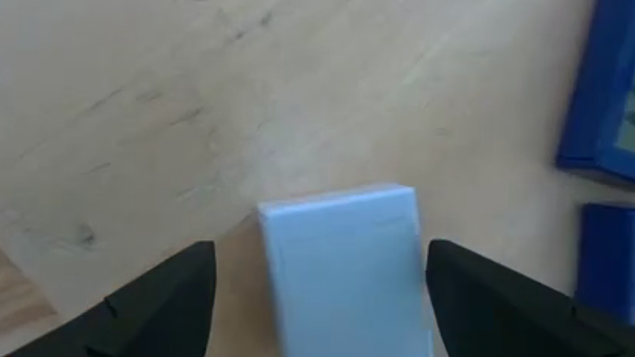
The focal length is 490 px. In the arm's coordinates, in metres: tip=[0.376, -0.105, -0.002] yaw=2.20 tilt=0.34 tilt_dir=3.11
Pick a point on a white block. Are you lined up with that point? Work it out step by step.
White block: pixel (345, 303)
Going straight down, the gripper lands at: (326, 257)
Error right in the image ≈ 0.002 m
Error up in the image ≈ -0.009 m
Image right, in the arm's axes = (cos(yaw), sin(yaw)) = (cos(2.20), sin(2.20)) = (-0.589, 0.808)
Image up, in the arm's axes = (-sin(yaw), cos(yaw)) = (-0.808, -0.589)
Move = error right × image right + error up × image up = 0.002 × (-0.589, 0.808) + (-0.009) × (-0.808, -0.589) = (0.006, 0.007) m
Target = tip + move = (0.376, -0.105) + (0.006, 0.007) = (0.382, -0.098) m
Distance to move = √(0.006² + 0.007²) = 0.009 m
Lined up (within 0.02 m)? 0.009 < 0.02, so yes
